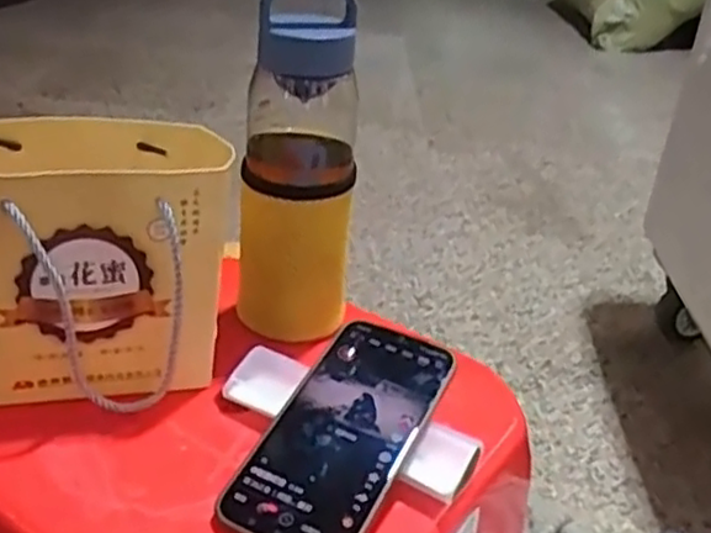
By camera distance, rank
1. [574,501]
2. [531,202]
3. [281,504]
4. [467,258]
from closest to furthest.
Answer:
[281,504], [574,501], [467,258], [531,202]

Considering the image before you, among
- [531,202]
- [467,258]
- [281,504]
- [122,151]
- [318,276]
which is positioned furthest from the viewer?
[531,202]

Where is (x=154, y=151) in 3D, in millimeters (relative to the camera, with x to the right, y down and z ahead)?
(-122, -70, 497)

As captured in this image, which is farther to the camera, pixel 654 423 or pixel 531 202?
pixel 531 202

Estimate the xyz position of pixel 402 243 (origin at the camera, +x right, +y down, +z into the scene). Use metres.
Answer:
(0.095, -0.046, 1.694)

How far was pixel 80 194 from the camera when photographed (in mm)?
428

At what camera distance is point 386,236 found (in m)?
1.693

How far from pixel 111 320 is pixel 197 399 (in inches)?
3.14

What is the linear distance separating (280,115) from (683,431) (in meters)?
1.000

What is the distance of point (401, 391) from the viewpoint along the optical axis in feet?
1.560

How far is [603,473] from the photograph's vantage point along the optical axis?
47.40 inches

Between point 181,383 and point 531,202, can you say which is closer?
point 181,383

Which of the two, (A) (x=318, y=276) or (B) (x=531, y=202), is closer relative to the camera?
(A) (x=318, y=276)

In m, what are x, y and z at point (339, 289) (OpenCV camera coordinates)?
(-0.011, 0.015, 0.559)

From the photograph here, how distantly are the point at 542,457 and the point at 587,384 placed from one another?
8.08 inches

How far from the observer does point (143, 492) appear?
43.4 centimetres

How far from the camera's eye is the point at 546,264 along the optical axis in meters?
1.691

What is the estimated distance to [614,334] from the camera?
1.489 metres

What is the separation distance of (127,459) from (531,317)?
3.853ft

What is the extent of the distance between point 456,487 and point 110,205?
0.241 meters

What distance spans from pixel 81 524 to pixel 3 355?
4.20 inches

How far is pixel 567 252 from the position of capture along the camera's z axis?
5.713 feet

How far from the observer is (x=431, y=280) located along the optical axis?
1.599 m
